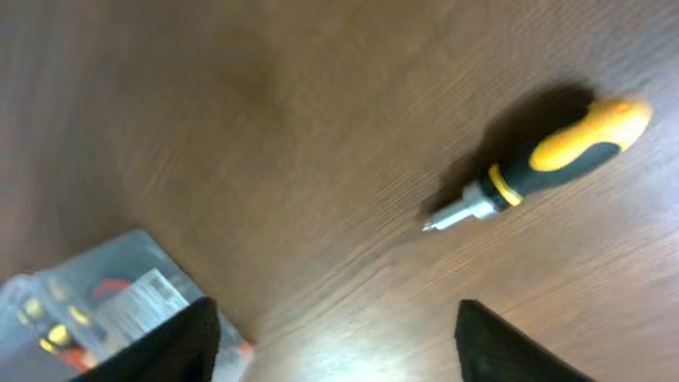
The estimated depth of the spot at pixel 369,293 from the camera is 26.2 centimetres.
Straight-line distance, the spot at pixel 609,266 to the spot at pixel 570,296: 2.9 centimetres.
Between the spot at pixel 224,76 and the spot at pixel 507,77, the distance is 17.4 centimetres.
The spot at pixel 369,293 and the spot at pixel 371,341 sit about 4.8 centimetres from each other.
